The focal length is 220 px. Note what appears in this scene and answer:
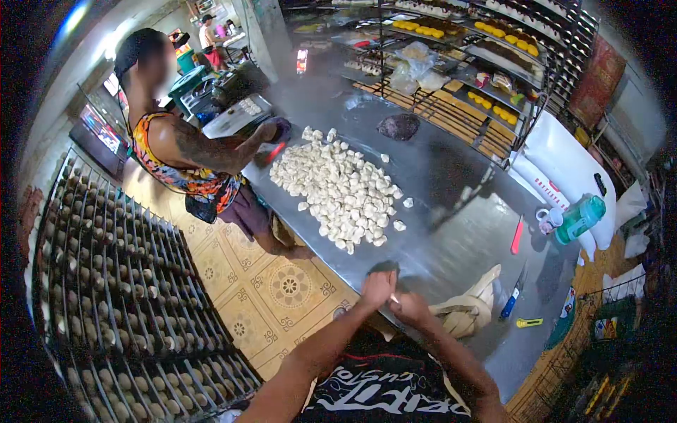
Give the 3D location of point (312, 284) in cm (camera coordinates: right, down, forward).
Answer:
(-24.3, 50.6, 145.2)

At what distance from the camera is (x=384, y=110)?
1.001m

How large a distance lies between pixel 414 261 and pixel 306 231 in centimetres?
38.9

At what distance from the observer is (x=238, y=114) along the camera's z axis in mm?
1048

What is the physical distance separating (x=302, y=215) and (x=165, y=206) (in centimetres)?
221.6

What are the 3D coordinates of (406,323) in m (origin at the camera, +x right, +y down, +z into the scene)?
(0.147, 0.273, 0.470)

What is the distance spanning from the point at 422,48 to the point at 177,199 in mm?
2612

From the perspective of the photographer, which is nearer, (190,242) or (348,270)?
(348,270)

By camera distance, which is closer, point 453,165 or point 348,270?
point 348,270

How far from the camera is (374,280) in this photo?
574mm

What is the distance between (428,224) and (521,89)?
696 millimetres

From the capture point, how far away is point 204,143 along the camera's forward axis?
524mm

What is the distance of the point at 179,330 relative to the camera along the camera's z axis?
2.697 feet

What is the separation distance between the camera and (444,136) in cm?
87.2

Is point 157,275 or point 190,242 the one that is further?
point 190,242

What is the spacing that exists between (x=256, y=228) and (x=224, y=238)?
0.938 meters

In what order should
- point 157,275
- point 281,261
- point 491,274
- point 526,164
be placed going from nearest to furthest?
point 491,274 < point 526,164 < point 157,275 < point 281,261

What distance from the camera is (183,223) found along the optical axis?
5.797 ft

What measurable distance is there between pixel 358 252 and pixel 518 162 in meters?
0.791

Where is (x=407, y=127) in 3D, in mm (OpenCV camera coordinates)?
(263, -374, 875)

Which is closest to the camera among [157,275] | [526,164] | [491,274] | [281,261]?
[491,274]

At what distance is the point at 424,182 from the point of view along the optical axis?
2.576 ft

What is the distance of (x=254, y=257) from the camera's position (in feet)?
5.134
